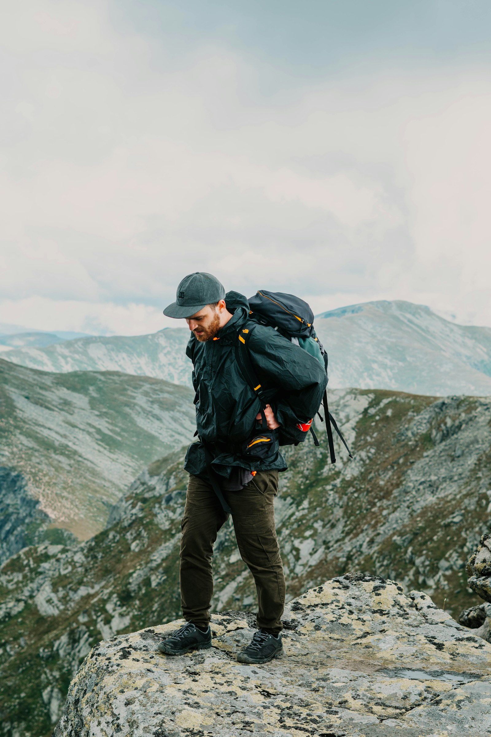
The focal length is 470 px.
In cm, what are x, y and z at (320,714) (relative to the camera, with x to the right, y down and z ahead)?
(83, 380, 513)

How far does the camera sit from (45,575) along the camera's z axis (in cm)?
5697

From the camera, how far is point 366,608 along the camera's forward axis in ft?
28.9

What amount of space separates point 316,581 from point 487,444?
1448cm

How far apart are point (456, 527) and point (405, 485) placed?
8645 mm

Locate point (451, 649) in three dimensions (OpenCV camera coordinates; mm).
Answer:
(3215, 4385, 7305)

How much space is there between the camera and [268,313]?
21.7ft

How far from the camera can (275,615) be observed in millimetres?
6754

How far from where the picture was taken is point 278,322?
21.5ft

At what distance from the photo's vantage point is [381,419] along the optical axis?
45.1 metres

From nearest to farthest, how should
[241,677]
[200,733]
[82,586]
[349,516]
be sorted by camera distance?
[200,733], [241,677], [349,516], [82,586]

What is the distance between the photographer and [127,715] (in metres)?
4.93

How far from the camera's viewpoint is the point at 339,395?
178 feet

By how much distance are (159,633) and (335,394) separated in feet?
165

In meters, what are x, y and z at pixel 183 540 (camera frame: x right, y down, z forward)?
(-0.89, 2.49, 6.79)

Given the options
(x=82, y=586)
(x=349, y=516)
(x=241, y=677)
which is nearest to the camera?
(x=241, y=677)

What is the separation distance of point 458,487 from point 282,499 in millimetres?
17156

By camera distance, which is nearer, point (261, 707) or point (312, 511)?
point (261, 707)

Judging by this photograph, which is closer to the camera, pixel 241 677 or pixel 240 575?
pixel 241 677

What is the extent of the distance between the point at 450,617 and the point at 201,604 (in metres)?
4.81

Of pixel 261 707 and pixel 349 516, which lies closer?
pixel 261 707

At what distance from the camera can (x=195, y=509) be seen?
22.1 feet

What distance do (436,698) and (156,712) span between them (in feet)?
10.5
